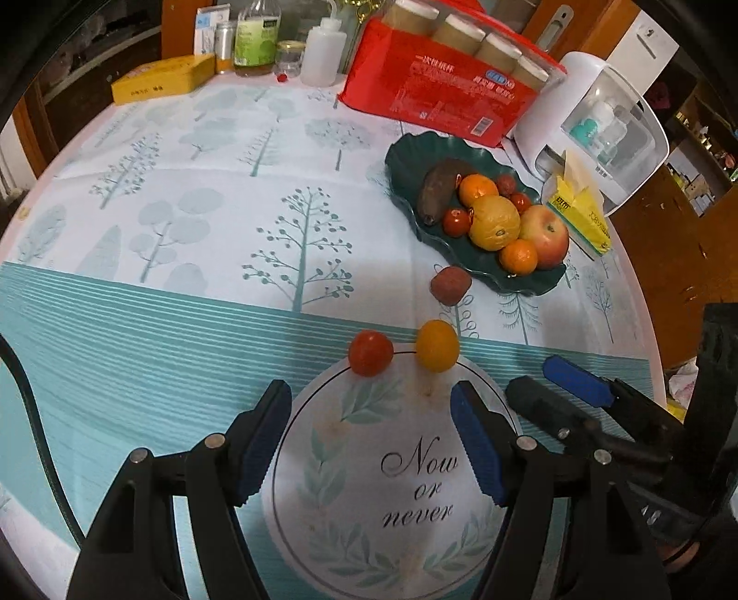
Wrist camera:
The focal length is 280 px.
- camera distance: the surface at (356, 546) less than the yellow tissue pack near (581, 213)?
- yes
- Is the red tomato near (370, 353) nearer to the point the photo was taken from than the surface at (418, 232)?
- yes
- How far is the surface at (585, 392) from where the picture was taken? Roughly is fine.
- ~143 mm
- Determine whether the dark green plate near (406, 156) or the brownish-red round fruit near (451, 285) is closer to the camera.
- the brownish-red round fruit
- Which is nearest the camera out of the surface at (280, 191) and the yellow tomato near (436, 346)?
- the yellow tomato near (436, 346)
